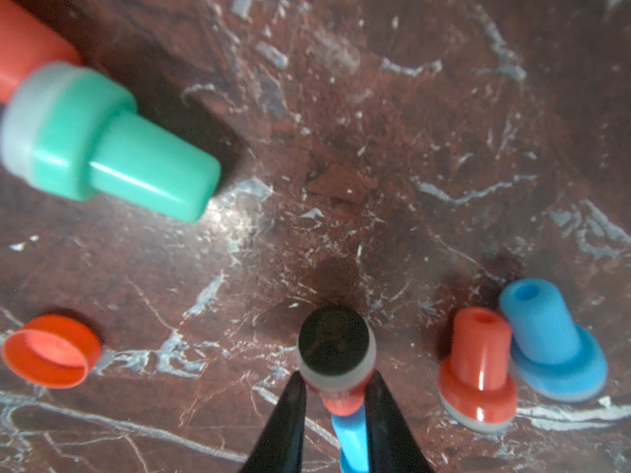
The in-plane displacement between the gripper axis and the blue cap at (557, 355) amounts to 7 centimetres right and 1 centimetre up.
